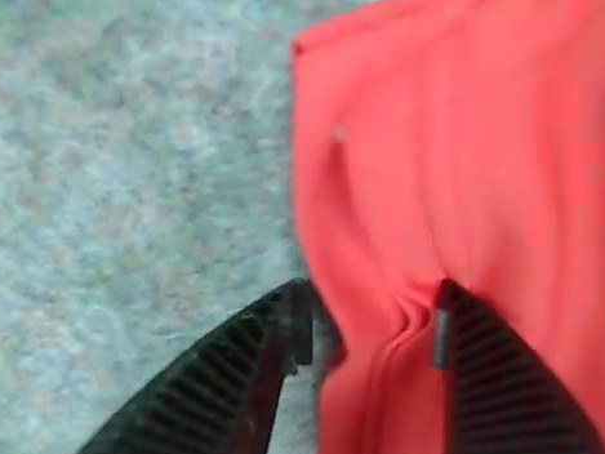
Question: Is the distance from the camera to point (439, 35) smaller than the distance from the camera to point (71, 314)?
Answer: Yes.

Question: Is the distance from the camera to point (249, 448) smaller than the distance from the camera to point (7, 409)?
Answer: Yes.

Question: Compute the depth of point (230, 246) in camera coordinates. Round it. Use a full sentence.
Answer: In camera coordinates, point (230, 246) has a depth of 12 cm.

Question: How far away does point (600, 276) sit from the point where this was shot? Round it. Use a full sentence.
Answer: Measured from the camera, point (600, 276) is 12 cm away.

